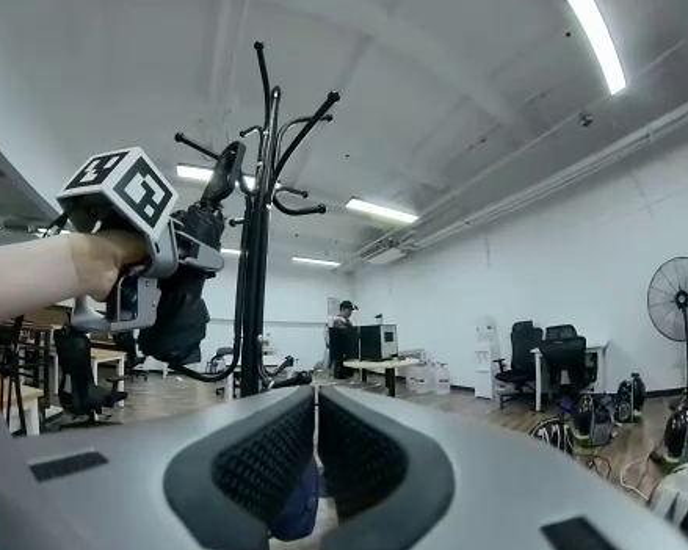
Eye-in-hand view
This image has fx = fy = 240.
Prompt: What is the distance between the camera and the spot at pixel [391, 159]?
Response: about 353 centimetres

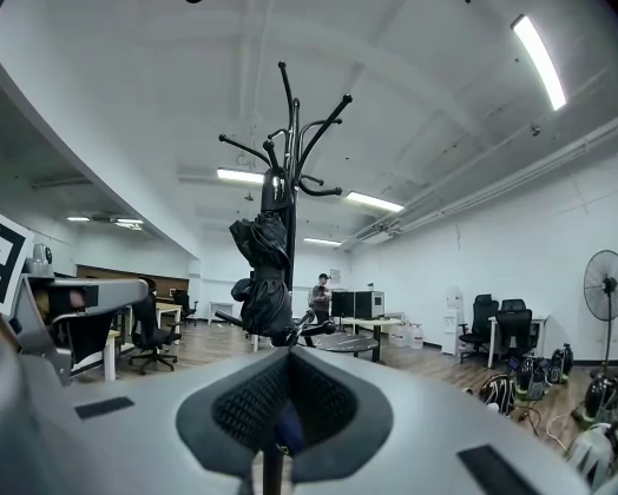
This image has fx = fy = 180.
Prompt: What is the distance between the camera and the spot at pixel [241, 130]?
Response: about 264 centimetres

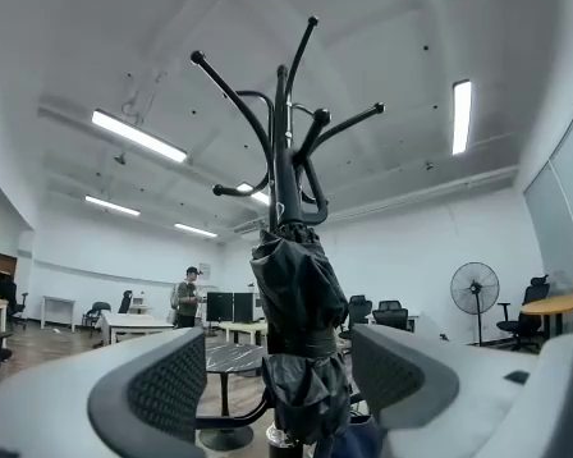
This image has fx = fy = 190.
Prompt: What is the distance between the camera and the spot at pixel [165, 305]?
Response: about 464 centimetres

